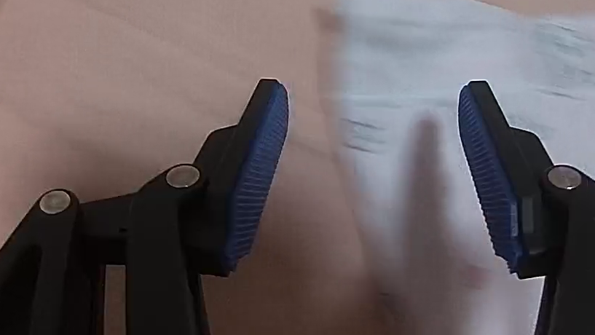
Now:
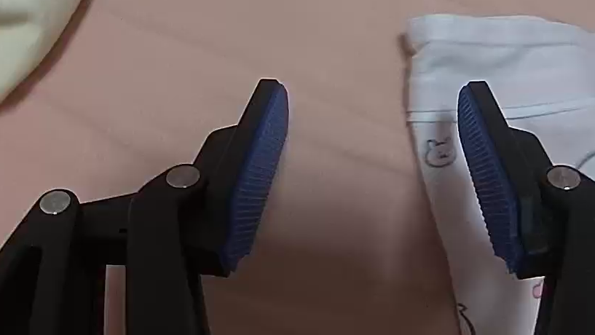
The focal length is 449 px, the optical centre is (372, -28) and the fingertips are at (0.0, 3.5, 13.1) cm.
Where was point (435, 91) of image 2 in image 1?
[366, 72]
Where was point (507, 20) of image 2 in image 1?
out of view
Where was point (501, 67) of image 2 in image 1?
[434, 49]
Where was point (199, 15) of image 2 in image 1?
out of view
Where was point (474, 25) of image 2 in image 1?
[404, 3]
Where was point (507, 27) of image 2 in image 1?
[438, 7]
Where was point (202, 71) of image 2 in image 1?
[128, 48]
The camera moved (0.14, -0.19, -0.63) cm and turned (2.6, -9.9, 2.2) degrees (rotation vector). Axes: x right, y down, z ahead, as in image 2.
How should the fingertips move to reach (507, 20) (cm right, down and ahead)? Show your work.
In image 1: out of view, so can't triangulate
Depth ≈ 18.5 cm
Right of the camera ≈ 5.8 cm
Down from the camera ≈ 2.0 cm
Offset = (right, down, depth) - fingertips = (5.8, 2.0, 18.5) - (0.0, 3.5, 13.1) = (5.8, -1.5, 5.4) cm
Would the fingertips close on that exact spot? no
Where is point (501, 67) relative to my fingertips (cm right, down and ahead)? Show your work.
In image 1: (434, 49)
Lens distortion: too large to triangulate
Depth ≈ 17.5 cm
Right of the camera ≈ 5.3 cm
Down from the camera ≈ 3.9 cm
Offset = (right, down, depth) - fingertips = (5.3, 3.9, 17.5) - (0.0, 3.5, 13.1) = (5.3, 0.4, 4.4) cm
Would the fingertips close on that exact spot? no
